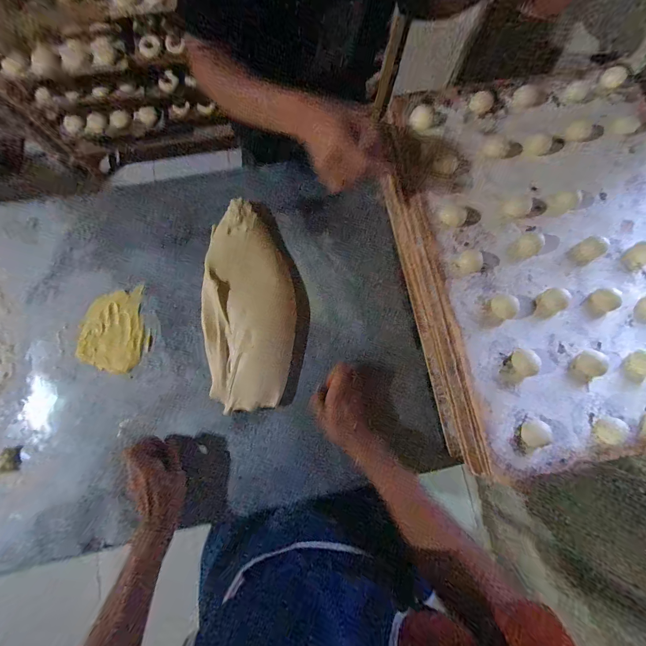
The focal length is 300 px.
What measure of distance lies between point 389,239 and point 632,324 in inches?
15.20

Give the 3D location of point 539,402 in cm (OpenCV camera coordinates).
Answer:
(29.4, 10.7, 40.7)

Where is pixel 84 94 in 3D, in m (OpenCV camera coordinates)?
(-0.934, -0.896, 1.177)

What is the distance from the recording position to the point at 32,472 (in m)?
0.496

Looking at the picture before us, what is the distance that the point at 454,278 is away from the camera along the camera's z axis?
434mm

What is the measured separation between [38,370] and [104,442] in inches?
6.86

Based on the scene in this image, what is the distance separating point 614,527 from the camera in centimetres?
71.3

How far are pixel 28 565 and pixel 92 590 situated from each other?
12.0cm

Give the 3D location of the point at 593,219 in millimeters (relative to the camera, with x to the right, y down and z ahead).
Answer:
(414, -158, 459)

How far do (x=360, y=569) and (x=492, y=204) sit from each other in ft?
1.813

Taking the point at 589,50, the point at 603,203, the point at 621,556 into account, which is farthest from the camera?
the point at 621,556

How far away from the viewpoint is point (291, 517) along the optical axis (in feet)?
1.554

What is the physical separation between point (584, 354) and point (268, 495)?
1.676 feet

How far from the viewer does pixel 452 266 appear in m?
0.435

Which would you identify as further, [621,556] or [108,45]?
[108,45]

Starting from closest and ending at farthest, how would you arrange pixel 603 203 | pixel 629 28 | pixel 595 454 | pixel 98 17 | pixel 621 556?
pixel 595 454 < pixel 603 203 < pixel 629 28 < pixel 621 556 < pixel 98 17

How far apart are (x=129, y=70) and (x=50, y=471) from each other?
144.3 centimetres

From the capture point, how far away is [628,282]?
0.442m

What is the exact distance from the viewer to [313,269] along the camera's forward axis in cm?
57.2

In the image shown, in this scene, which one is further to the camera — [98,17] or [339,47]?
[98,17]

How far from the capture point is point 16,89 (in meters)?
1.049

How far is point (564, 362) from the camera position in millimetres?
414
